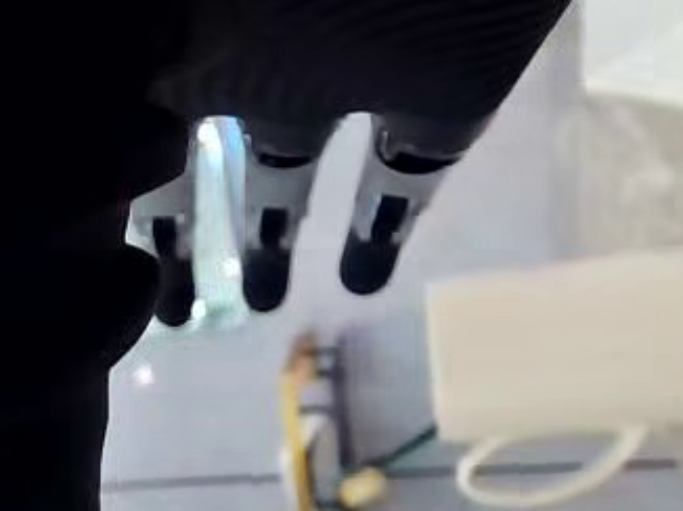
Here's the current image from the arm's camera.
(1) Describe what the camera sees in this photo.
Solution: A dark robotic hand with several fingers reaches in from the top and left, with something clear and shiny by its fingers. Below and to the right is a pale surface with a cream boxy object that has a loop beneath it, and a blurry item with yellow and dark parts. Much of the background is out of focus.
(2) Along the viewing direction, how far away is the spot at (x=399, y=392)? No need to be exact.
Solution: 715 mm.
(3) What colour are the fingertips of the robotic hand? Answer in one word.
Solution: Black
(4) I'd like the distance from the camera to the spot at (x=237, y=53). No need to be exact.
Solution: 75 mm.
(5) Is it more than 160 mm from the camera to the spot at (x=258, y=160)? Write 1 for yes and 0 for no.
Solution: 0
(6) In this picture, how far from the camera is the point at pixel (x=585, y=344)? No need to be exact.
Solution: 303 mm.
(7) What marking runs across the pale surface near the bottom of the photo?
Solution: A thin dark line
